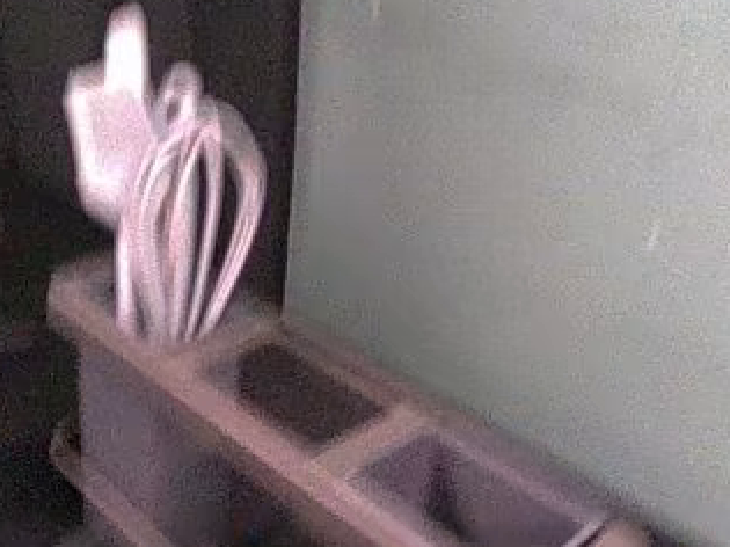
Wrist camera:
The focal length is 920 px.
Is point (79, 529) nearer the camera than point (385, 1) is? yes
Camera-to-point (469, 84) range? approximately 34.9 in
8 in: is point (441, 427) farther than that from the camera? yes
How far off is point (344, 304) from whoever took this picture? approximately 42.3 in
Along the camera's viewing axis, how much farther is point (33, 228) than point (163, 300)? approximately 17.1 in
